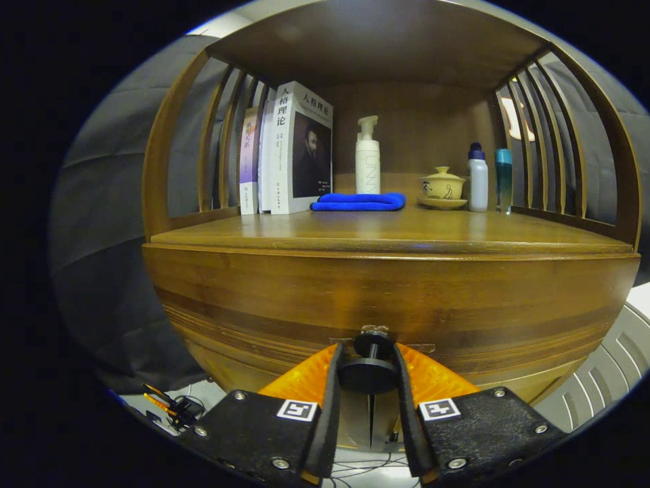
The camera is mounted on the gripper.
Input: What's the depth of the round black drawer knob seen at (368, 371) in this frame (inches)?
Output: It's 3.6 inches away.
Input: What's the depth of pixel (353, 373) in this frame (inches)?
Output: It's 3.7 inches away.
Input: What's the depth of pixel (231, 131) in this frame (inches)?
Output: It's 13.1 inches away.
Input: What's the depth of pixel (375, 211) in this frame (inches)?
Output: It's 12.2 inches away.
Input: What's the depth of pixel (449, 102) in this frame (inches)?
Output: It's 13.3 inches away.
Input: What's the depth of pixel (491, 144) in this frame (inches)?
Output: It's 13.0 inches away.
